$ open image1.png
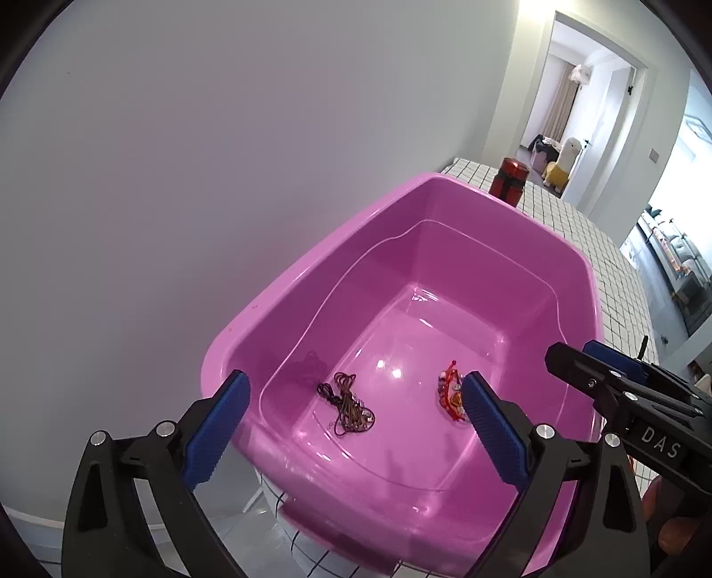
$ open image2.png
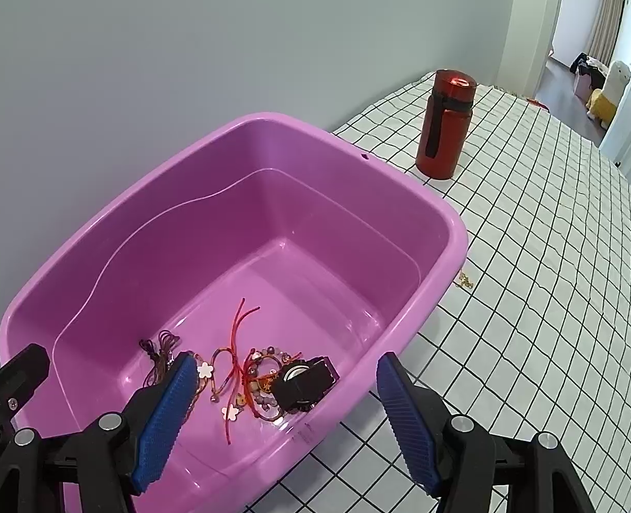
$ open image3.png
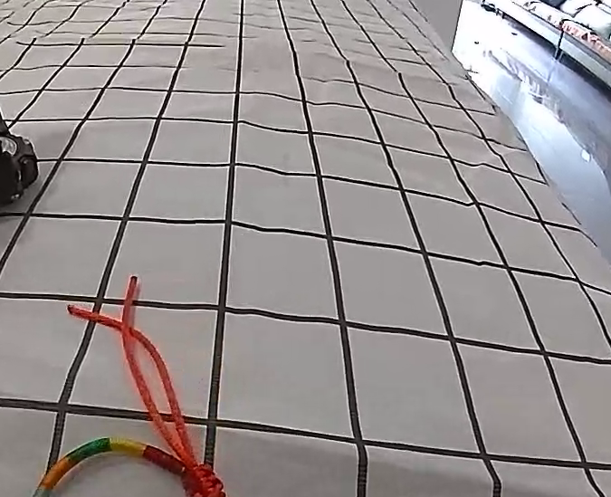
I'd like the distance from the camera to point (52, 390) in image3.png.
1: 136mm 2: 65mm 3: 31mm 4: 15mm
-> 1
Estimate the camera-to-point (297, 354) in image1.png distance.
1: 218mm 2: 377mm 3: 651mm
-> 1
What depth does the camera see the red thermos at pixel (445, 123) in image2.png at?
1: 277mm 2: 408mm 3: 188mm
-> 2
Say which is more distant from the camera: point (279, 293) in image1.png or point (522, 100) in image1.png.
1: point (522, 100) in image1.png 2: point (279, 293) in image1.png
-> 1
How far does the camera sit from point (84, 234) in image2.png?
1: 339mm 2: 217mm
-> 2
